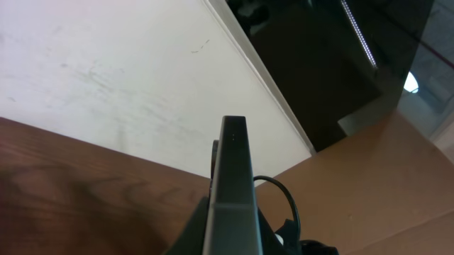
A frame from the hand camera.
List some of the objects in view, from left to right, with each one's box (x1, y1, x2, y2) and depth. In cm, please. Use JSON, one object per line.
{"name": "white board", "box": [0, 0, 310, 176], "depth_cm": 40.9}
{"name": "brown cardboard box", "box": [256, 113, 454, 255], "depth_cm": 89.1}

